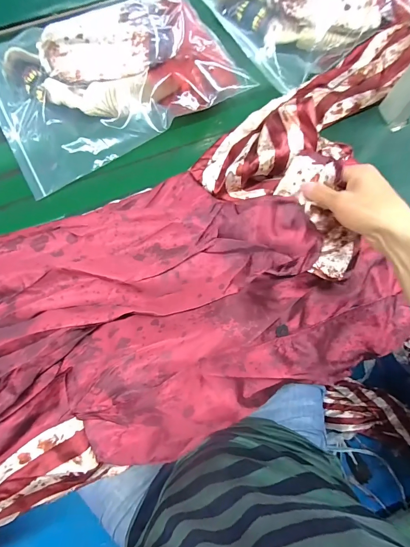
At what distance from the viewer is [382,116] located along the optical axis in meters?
0.531

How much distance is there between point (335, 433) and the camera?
105.5cm

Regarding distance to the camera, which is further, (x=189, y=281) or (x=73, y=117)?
(x=73, y=117)

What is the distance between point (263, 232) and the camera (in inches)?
15.36

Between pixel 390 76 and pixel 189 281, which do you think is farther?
pixel 390 76

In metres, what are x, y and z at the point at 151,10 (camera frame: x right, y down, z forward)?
(-0.091, -0.441, 0.535)

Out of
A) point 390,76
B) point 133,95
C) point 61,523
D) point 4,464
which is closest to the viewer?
point 4,464

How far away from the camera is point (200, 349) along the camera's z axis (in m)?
0.369

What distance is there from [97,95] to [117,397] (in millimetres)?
459

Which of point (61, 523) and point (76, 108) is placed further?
point (61, 523)

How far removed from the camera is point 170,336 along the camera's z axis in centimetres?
37.7

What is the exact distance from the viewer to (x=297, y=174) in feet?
1.473

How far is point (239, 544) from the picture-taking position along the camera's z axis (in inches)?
9.17

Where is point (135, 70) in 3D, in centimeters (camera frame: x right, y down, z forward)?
(-10.7, -30.7, 47.5)

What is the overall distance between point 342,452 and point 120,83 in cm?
124.2

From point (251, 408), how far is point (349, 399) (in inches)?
31.55

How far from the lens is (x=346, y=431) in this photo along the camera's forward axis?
103.3cm

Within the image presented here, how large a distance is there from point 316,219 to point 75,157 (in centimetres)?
37.9

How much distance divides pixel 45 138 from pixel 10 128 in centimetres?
7.1

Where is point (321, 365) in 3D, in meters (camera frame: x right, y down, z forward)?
(0.160, 0.129, 0.419)

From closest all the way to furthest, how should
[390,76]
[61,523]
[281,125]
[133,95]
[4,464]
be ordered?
[4,464] < [281,125] < [133,95] < [390,76] < [61,523]

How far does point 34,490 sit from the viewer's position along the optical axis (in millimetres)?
364

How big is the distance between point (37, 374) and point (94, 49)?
0.500 metres
